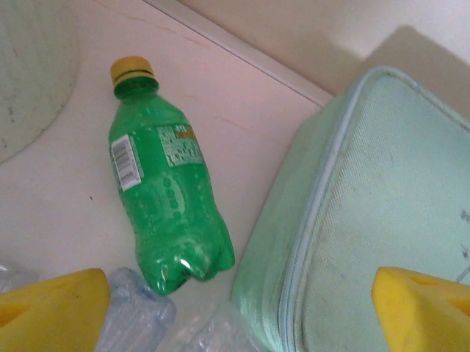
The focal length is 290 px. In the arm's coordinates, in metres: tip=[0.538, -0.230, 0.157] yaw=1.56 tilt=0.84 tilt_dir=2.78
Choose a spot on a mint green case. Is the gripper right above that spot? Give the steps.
Mint green case: at (369, 193)
Spot straight below the gripper: (189, 278)
Offset right in the image ~ 0.099 m
Offset up in the image ~ 0.048 m
Image right, in the arm's axes = (cos(yaw), sin(yaw)) = (cos(1.56), sin(1.56)) = (0.011, 1.000)
Image up, in the arm's axes = (-sin(yaw), cos(yaw)) = (-1.000, 0.011)
Move = offset right * image right + offset up * image up = 0.099 * (0.011, 1.000) + 0.048 * (-1.000, 0.011) = (-0.047, 0.100) m
New position = tip + move = (0.538, -0.230) + (-0.047, 0.100) = (0.491, -0.130) m
Distance to move = sqrt((-0.047)**2 + 0.100**2) = 0.110 m
Lined up (within 0.02 m)? 0.110 >= 0.02, so no
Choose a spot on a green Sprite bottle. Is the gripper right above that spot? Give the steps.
Green Sprite bottle: at (183, 242)
Spot straight below the gripper: (189, 278)
Offset right in the image ~ -0.005 m
Offset up in the image ~ 0.020 m
Image right, in the arm's axes = (cos(yaw), sin(yaw)) = (cos(1.56), sin(1.56)) = (0.011, 1.000)
Image up, in the arm's axes = (-sin(yaw), cos(yaw)) = (-1.000, 0.011)
Move = offset right * image right + offset up * image up = -0.005 * (0.011, 1.000) + 0.020 * (-1.000, 0.011) = (-0.020, -0.005) m
New position = tip + move = (0.538, -0.230) + (-0.020, -0.005) = (0.518, -0.235) m
Distance to move = sqrt((-0.020)**2 + (-0.005)**2) = 0.021 m
Lined up (within 0.02 m)? 0.021 >= 0.02, so no
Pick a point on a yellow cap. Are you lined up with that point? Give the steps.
Yellow cap: at (128, 67)
Spot straight below the gripper: (189, 278)
Offset right in the image ~ -0.049 m
Offset up in the image ~ 0.139 m
Image right, in the arm's axes = (cos(yaw), sin(yaw)) = (cos(1.56), sin(1.56)) = (0.011, 1.000)
Image up, in the arm's axes = (-sin(yaw), cos(yaw)) = (-1.000, 0.011)
Move = offset right * image right + offset up * image up = -0.049 * (0.011, 1.000) + 0.139 * (-1.000, 0.011) = (-0.140, -0.047) m
New position = tip + move = (0.538, -0.230) + (-0.140, -0.047) = (0.398, -0.277) m
Distance to move = sqrt((-0.140)**2 + (-0.047)**2) = 0.148 m
Lined up (within 0.02 m)? 0.148 >= 0.02, so no
